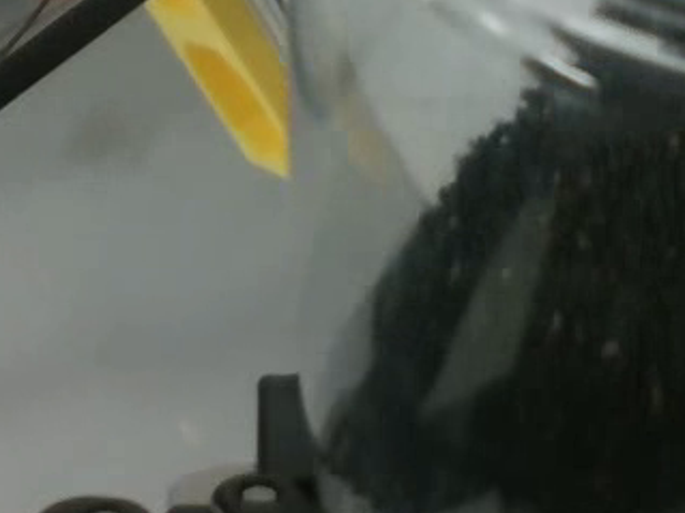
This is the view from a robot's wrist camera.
Question: Depth to the point at (168, 224), please.
Answer: Approximately 4.7ft

Question: distance from the point at (142, 211) to the point at (192, 378)?
Answer: Approximately 1.2ft

Question: Which is nearer to us in this shot, the point at (76, 481) or the point at (142, 211)?
Answer: The point at (76, 481)

Question: Range to the point at (237, 41)?
Answer: Approximately 2.9ft

